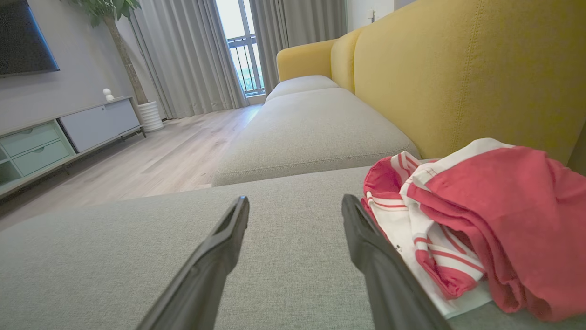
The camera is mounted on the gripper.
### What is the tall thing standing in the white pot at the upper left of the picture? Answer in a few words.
A leafy potted plant

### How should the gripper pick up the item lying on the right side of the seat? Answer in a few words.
Pinch a fold of cloth and lift gently

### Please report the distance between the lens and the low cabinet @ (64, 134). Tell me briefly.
Roughly 1831 mm from the viewpoint.

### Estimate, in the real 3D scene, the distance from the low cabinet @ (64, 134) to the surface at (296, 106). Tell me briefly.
Just about 2041 mm.

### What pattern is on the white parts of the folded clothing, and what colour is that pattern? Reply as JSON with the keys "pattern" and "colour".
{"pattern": "stripes", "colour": "red"}

